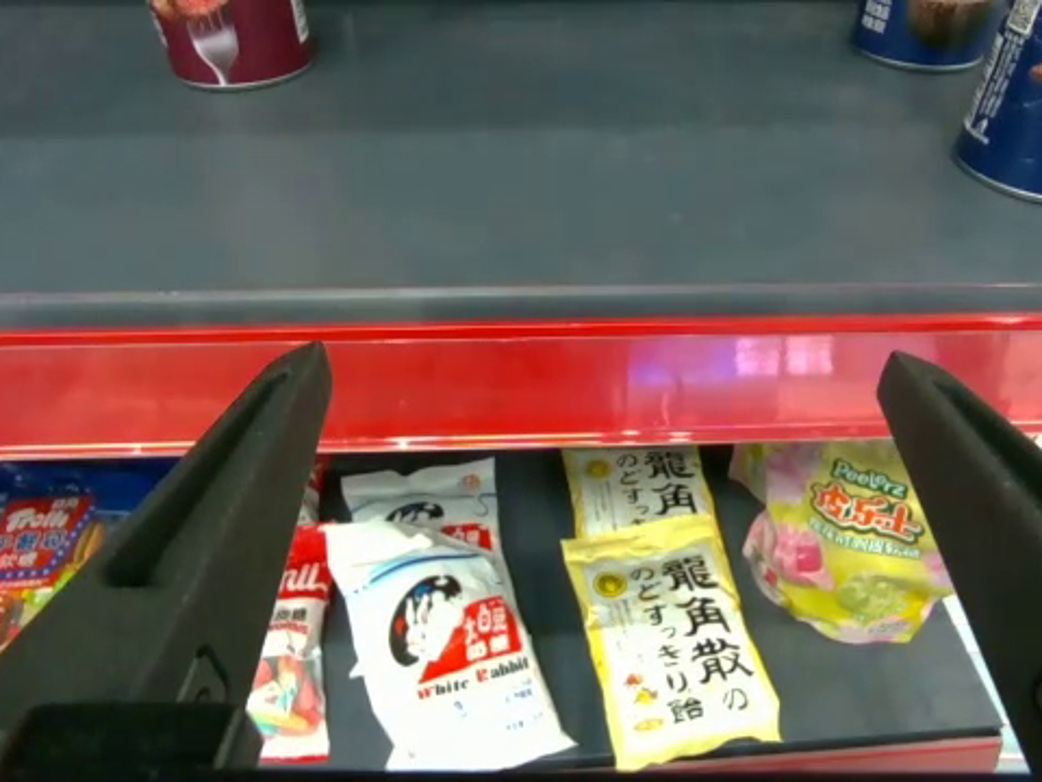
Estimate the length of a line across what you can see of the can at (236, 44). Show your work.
Physical span ≈ 5.7 cm
Edges: (163, 44), (309, 44)
Span in the image = 309 − 163 = 146 px
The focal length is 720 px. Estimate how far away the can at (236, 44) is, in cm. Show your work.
Distance from the camera = focal length × physical span / span in the image = 720 × 5.7 / 146 = 28.1 cm
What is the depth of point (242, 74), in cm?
28.5
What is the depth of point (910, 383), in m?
0.122
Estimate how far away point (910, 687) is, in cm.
48.5
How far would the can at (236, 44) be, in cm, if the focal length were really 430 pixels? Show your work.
Distance from the camera = focal length × physical span / span in the image = 430 × 5.7 / 146 = 16.8 cm
